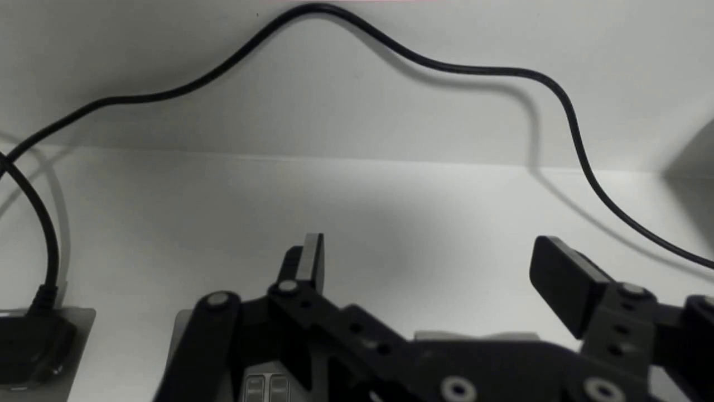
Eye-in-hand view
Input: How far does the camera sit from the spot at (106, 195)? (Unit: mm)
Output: 351mm
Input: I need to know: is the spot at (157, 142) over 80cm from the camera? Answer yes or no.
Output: No
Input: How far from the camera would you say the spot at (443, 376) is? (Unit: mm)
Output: 75mm
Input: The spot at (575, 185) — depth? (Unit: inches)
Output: 17.0in
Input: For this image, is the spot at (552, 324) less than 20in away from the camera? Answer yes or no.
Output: Yes
